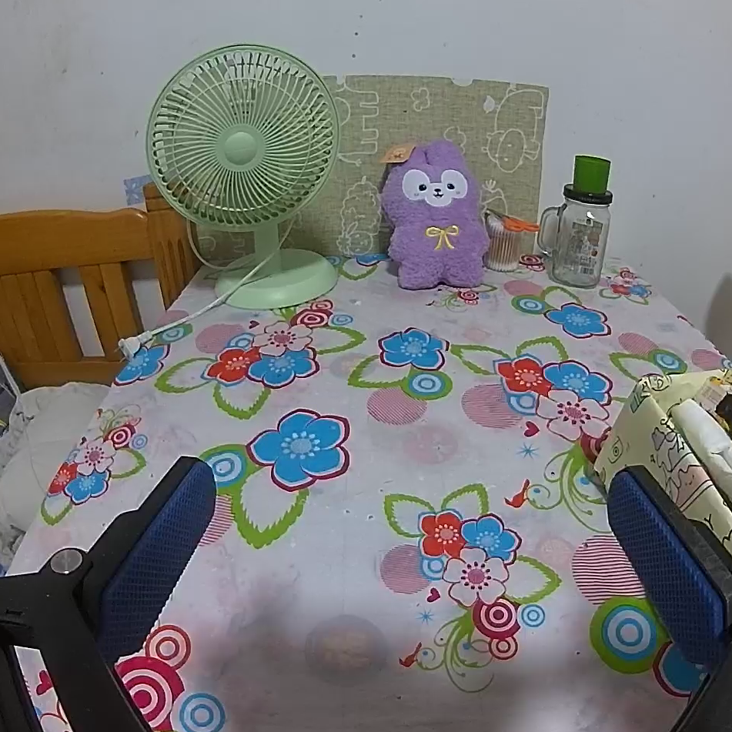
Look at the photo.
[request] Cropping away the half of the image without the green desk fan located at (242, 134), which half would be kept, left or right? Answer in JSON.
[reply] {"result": "left"}
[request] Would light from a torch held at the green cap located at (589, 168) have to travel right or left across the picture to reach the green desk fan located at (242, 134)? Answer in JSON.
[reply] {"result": "left"}
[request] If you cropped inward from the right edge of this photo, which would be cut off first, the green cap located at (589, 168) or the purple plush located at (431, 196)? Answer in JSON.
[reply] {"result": "the green cap"}
